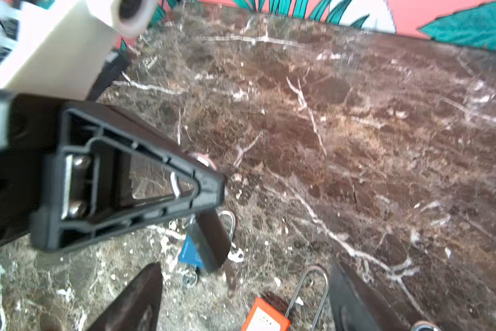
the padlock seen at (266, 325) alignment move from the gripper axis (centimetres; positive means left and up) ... [-2.4, -17.2]
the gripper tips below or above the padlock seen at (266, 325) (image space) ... above
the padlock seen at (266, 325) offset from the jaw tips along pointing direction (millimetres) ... 71
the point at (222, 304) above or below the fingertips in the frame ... below
